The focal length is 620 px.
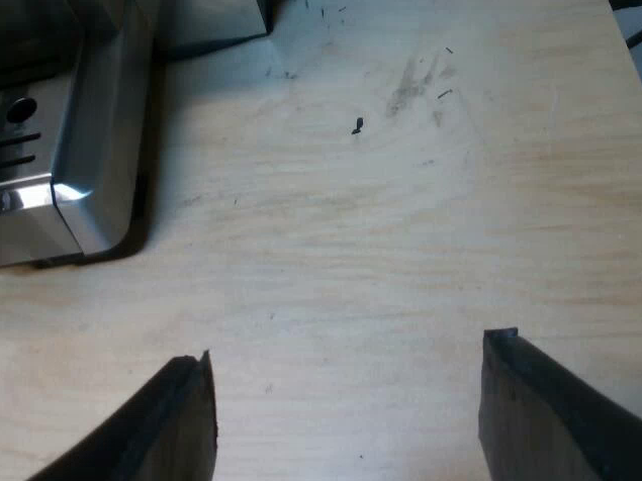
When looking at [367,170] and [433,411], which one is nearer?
[433,411]

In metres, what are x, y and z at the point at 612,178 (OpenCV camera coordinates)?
(0.151, -0.032, 0.322)

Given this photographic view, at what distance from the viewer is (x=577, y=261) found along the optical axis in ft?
0.99

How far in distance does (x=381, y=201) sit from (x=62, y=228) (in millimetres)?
172

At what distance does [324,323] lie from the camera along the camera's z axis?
31.3 centimetres

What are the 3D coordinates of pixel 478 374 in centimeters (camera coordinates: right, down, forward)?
(7.3, 6.2, 28.3)

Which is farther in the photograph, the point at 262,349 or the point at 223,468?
the point at 262,349

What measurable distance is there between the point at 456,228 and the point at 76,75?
0.24 metres

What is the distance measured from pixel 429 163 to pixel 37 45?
9.89 inches

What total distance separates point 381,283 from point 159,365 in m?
0.12

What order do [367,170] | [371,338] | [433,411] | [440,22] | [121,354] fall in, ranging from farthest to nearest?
[440,22] > [367,170] > [121,354] > [371,338] > [433,411]

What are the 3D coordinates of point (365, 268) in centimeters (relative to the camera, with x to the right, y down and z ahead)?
(2.3, 1.5, 32.5)

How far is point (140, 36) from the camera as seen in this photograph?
0.41 m

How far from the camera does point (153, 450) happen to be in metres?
0.08

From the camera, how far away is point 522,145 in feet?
1.13

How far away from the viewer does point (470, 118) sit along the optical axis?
0.36 meters

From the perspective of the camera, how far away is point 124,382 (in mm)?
319

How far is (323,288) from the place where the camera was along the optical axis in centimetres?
32.4

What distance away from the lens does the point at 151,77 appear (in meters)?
0.44

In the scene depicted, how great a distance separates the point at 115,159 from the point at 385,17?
20.5 centimetres

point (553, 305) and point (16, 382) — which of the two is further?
point (16, 382)

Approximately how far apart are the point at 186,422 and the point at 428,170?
0.892 ft

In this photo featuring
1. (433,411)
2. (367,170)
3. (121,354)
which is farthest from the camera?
(367,170)
